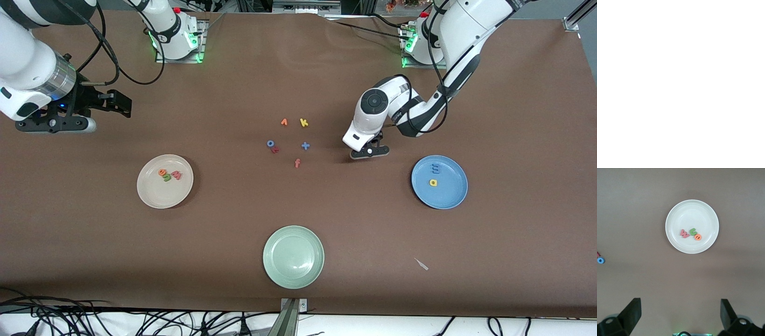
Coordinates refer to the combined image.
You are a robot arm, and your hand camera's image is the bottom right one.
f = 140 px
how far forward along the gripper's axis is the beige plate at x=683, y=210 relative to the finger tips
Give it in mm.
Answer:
357 millimetres
